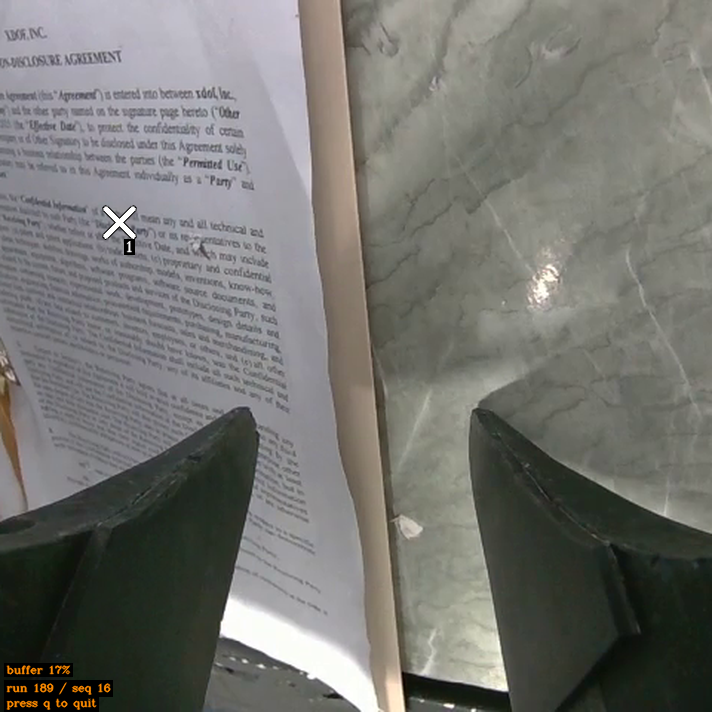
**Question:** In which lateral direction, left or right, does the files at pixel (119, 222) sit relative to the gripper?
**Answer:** In this image, the files at pixel (119, 222) sit on the gripper's left.

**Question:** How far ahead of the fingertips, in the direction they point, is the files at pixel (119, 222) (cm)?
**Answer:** The approach depth from the fingertips to the files at pixel (119, 222) is about 6.9 cm.

